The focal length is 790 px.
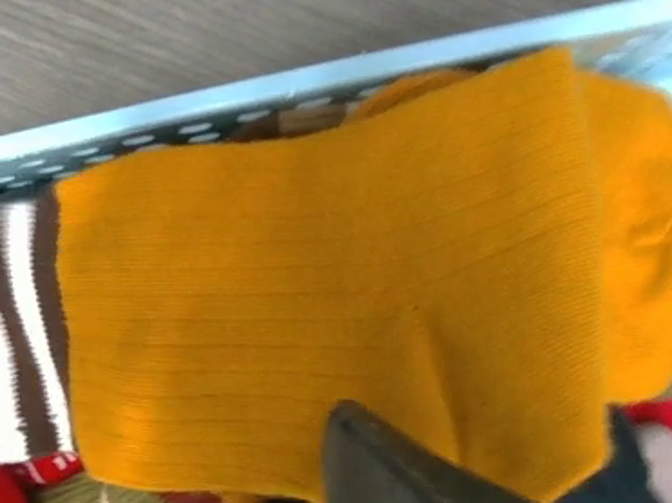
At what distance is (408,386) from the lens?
16.4cm

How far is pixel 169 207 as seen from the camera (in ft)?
0.59

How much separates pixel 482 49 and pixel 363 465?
0.330 ft

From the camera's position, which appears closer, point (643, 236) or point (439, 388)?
point (439, 388)

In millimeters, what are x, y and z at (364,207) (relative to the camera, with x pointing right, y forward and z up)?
(5, 173, 9)

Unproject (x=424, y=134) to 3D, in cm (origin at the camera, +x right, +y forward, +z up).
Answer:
(1.7, 17.5, 2.4)

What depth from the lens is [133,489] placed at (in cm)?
18.6

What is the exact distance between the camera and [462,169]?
171mm

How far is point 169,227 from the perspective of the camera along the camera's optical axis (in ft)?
0.59

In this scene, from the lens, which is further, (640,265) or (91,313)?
(640,265)

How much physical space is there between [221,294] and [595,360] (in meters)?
0.07

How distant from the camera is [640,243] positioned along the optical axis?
0.671 ft

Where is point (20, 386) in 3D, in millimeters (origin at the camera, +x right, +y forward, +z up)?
(-83, 195, -36)

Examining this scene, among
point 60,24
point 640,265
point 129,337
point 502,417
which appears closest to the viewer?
point 502,417

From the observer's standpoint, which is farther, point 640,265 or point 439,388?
point 640,265

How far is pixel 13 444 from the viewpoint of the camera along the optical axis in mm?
197

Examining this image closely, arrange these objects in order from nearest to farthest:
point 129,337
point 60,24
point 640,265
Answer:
point 129,337 < point 640,265 < point 60,24

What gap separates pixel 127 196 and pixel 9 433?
0.07m

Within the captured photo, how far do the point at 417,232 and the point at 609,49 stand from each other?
7.2 centimetres

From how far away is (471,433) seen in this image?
15.9 cm

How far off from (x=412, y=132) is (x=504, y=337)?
0.155 feet

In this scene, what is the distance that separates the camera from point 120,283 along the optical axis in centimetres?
18.0

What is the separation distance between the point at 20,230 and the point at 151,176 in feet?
0.14
